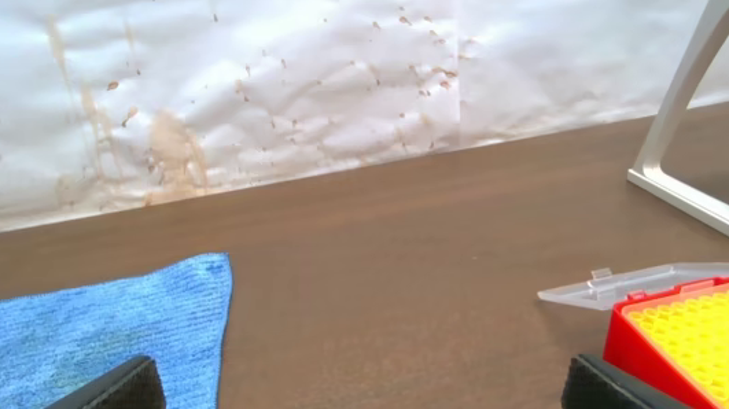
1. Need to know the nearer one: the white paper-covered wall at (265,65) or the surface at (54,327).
surface at (54,327)
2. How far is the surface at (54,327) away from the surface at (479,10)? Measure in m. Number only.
0.598
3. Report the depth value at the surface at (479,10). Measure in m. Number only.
0.592
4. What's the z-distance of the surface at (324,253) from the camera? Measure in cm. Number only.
45.0
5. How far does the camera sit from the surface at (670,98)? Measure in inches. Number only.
17.4
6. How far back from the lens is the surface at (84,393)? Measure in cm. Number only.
7.6
